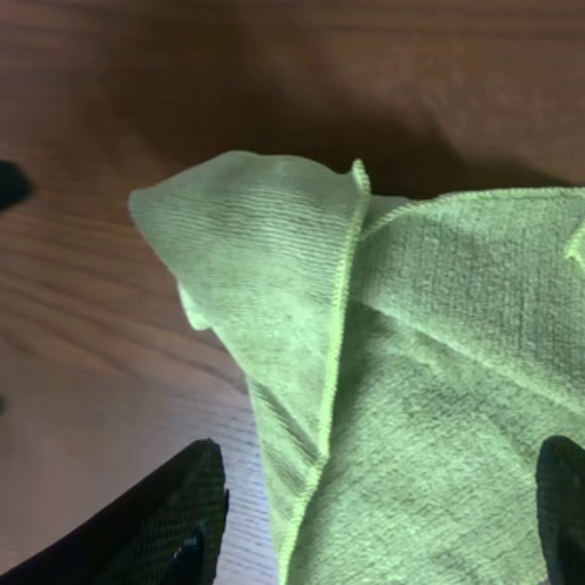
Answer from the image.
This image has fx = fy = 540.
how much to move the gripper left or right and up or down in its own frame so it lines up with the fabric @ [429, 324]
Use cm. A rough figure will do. Move 2 centimeters to the right and 4 centimeters down.
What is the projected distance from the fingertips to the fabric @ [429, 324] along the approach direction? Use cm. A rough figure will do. 13 centimeters.
